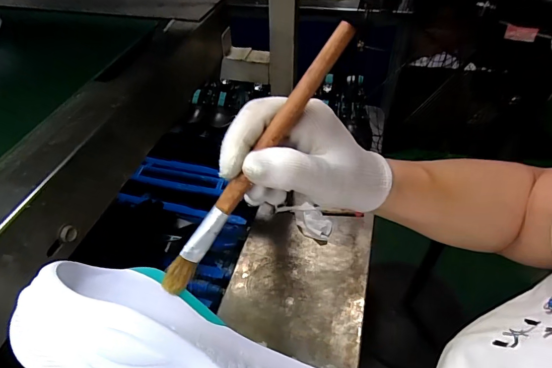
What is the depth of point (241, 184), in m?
0.207
